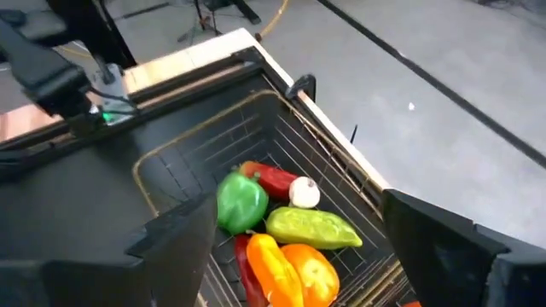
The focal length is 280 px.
Edge to edge, the garlic spans 0.043 metres.
Taking depth into account, the cucumber at (315, 228) and the green pepper at (241, 203) are 0.103 metres apart.
